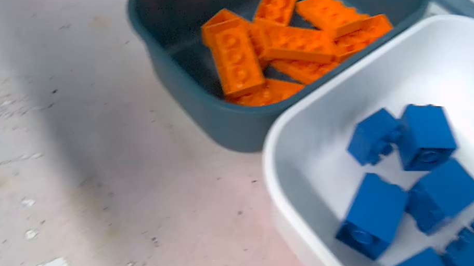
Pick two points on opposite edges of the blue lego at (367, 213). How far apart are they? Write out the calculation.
Real size ≈ 3.1 cm
Endpoints: (351, 205), (397, 228)
Size in the image = sqrt((397 - 351)^2 + (228 - 205)^2) = 51 px
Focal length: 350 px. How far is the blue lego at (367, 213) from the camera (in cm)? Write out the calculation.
Depth = focal length * real size / size in the image = 350 * 3.1 / 51 = 21.3 cm
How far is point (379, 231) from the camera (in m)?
0.22
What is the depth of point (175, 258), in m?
0.24
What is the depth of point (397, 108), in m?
0.32
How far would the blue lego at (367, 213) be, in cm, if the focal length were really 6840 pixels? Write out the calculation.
Depth = focal length * real size / size in the image = 6840 * 3.1 / 51 = 415.8 cm
